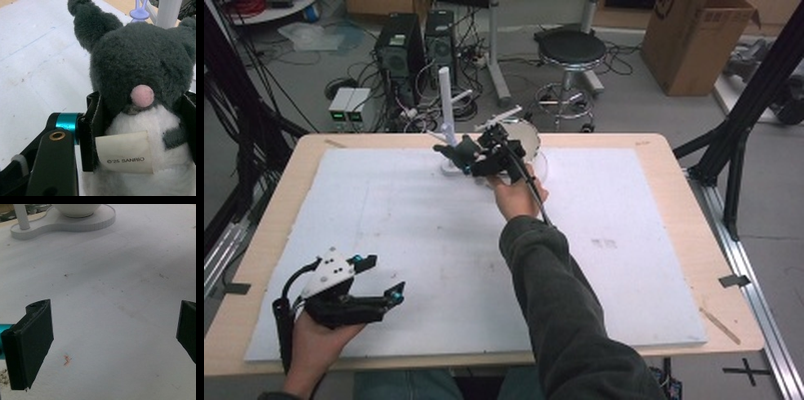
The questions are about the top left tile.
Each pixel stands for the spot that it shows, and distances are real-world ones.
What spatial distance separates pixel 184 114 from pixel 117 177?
4.3 centimetres

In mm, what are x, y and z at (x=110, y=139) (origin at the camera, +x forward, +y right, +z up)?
(68, 5, -16)

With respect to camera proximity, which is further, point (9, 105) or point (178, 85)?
point (9, 105)

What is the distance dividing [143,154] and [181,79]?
0.130 feet

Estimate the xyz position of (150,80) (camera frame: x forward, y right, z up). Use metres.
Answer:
(0.076, 0.023, 0.008)

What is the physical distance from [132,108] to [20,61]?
0.859 feet

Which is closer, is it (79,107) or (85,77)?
(79,107)

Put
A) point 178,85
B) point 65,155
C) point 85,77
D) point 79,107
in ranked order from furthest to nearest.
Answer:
point 85,77
point 79,107
point 178,85
point 65,155

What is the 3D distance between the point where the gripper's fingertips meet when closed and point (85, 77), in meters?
0.16

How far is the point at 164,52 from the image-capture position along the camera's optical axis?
7.7 centimetres

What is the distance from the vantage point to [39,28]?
1.084 ft

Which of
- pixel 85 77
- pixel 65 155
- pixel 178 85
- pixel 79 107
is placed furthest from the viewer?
pixel 85 77

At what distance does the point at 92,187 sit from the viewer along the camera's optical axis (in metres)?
0.08

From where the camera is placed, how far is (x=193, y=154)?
7.5cm

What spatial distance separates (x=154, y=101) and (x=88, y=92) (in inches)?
6.84

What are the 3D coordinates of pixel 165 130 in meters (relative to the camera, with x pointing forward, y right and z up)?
(0.073, 0.029, -0.014)

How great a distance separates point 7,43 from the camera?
32.1 cm

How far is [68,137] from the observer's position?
0.227ft

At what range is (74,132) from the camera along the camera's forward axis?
7.9 centimetres

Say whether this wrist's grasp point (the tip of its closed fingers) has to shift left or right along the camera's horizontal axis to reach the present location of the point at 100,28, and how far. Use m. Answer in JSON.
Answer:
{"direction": "left", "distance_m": 0.023}

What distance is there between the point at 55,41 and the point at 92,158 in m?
0.27

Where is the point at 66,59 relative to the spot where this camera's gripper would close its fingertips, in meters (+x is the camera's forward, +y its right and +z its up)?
(0.173, -0.072, 0.065)

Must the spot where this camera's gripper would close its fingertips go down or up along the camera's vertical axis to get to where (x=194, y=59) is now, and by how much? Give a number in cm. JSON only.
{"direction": "up", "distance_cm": 2.6}

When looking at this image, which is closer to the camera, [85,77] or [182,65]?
[182,65]

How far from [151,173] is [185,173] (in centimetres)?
1.6

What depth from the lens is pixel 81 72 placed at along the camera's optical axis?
0.27 meters

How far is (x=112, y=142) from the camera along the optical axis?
0.224ft
